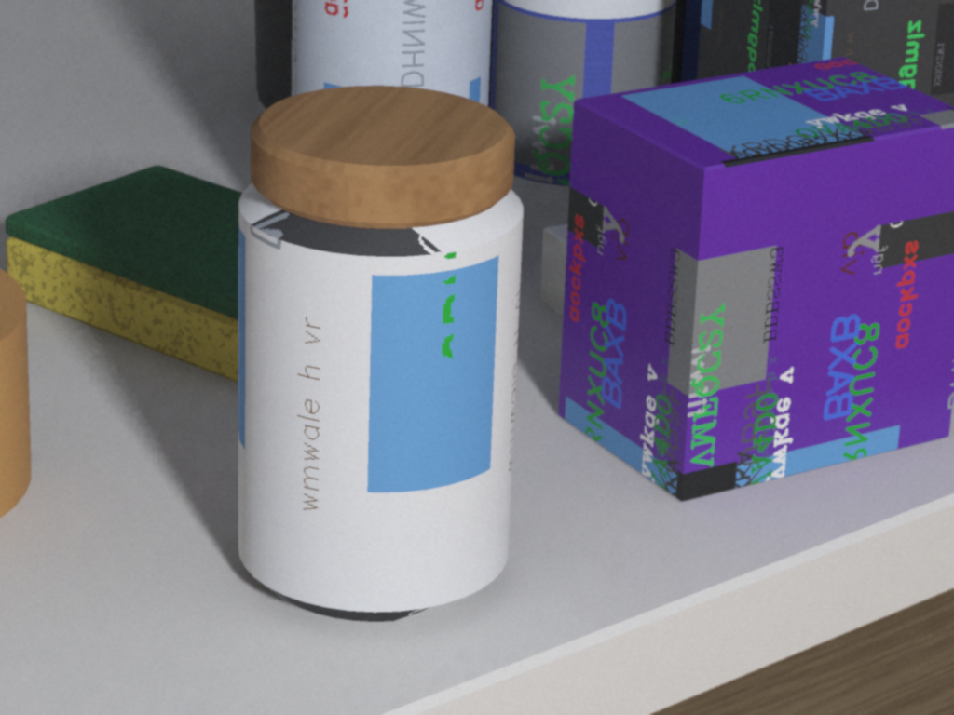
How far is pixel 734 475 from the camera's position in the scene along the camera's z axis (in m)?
0.76

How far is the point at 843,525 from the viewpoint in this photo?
74.7 centimetres

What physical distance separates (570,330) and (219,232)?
0.406 feet

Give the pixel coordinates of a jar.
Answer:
[377, 350]

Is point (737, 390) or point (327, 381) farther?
point (737, 390)

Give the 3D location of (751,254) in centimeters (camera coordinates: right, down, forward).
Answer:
(7.0, -2.6, 73.7)

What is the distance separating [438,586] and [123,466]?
11.8 cm

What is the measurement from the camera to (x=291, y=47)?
3.306 feet

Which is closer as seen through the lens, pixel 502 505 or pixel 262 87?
pixel 502 505

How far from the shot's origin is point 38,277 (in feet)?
2.81

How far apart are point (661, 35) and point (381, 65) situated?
0.378ft

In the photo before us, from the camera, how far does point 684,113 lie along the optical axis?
2.485 feet

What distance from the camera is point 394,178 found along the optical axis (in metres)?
0.64

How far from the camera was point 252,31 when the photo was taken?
1124 millimetres

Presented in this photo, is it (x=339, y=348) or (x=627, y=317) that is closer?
(x=339, y=348)

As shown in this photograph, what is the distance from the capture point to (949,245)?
2.532 feet

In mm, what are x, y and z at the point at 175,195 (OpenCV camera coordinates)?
(-92, -49, 880)

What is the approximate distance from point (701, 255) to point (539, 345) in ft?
0.42
